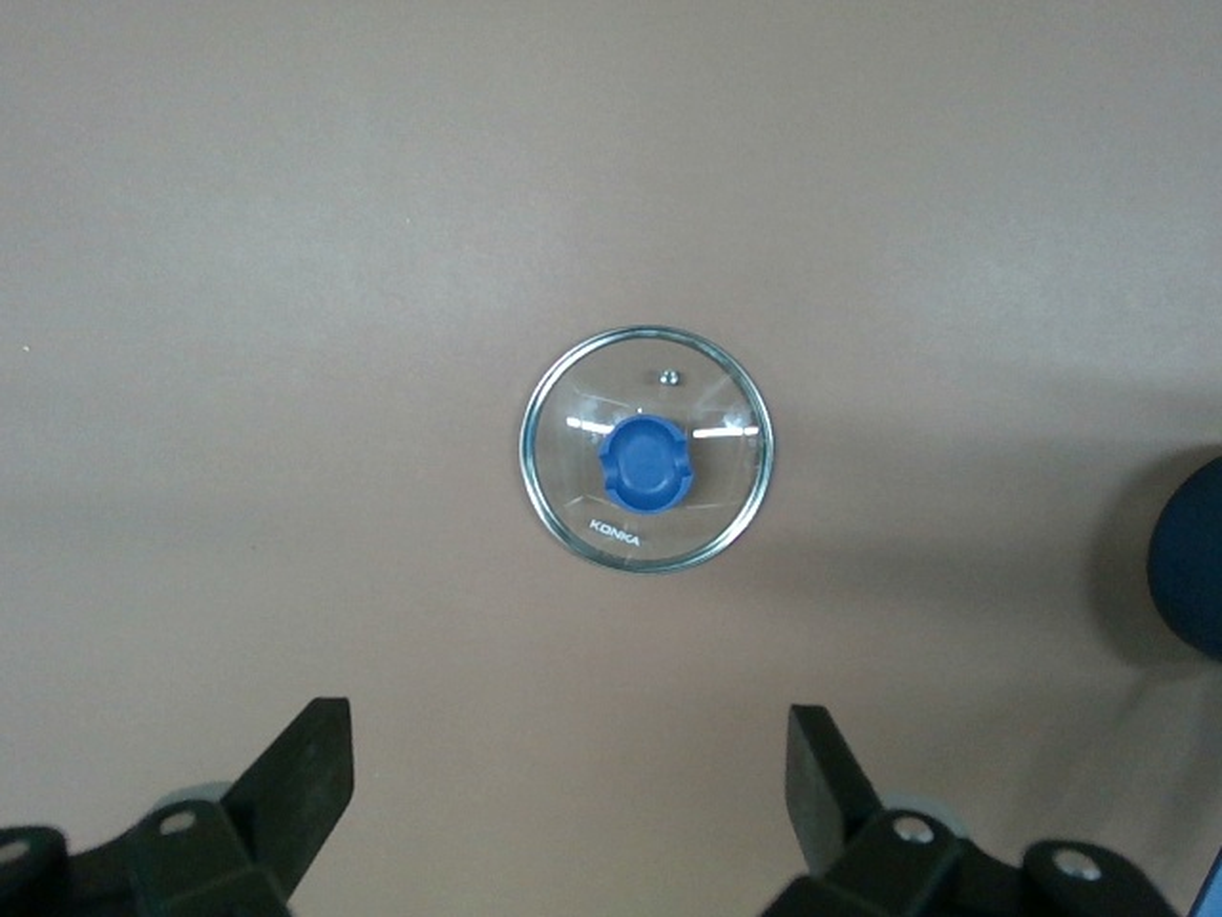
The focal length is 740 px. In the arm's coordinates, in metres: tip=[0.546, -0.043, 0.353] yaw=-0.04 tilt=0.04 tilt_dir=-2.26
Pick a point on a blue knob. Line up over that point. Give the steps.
Blue knob: pixel (646, 467)
Spot straight below the gripper: (616, 492)
Offset right in the picture ≈ 0.021 m
Offset up in the picture ≈ 0.025 m
Picture right, in the arm's axes = (cos(yaw), sin(yaw)) = (cos(-0.04), sin(-0.04)) = (0.999, -0.040)
Picture up, in the arm's axes = (-sin(yaw), cos(yaw)) = (0.040, 0.999)
Move = offset right × picture right + offset up × picture up = 0.021 × (0.999, -0.040) + 0.025 × (0.040, 0.999) = (0.022, 0.024) m
Target = tip + move = (0.546, -0.043) + (0.022, 0.024) = (0.568, -0.019) m
Length of the move = √(0.022² + 0.024²) = 0.033 m
Lined up before the move (within 0.02 m)? 0.033 ≥ 0.02, so no
